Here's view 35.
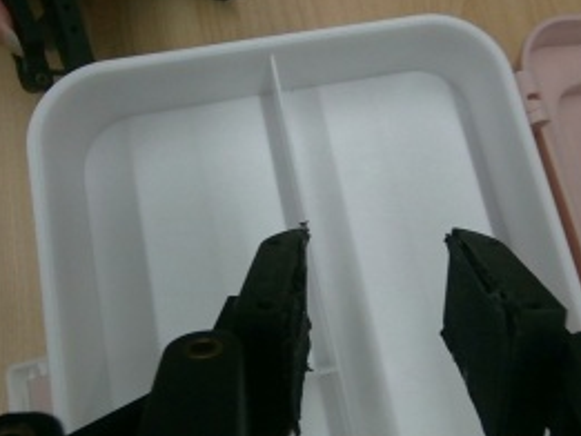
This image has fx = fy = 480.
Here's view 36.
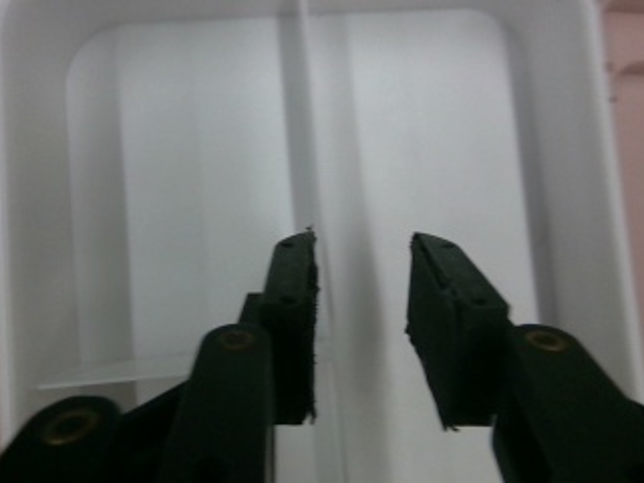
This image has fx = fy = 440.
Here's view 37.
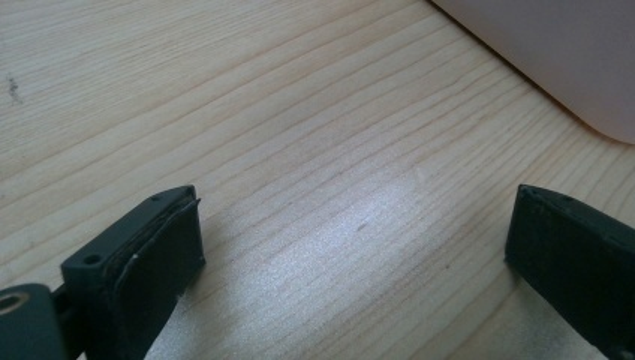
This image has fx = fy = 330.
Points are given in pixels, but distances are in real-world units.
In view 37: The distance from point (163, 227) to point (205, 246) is 0.035 m.
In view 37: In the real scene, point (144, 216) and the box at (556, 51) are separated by 0.142 m, point to point.
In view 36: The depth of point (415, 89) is 0.147 m.
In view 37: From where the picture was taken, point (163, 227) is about 0.068 m away.
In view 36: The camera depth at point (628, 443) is 0.051 m.
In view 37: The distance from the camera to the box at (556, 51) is 0.115 m.
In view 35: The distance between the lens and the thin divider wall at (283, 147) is 0.179 m.
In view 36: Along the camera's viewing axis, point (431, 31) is 0.147 m out.
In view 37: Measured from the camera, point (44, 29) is 0.144 m away.
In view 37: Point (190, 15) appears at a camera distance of 0.148 m.
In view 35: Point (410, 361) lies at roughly 0.164 m from the camera.
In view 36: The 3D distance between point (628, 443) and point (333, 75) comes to 0.126 m.
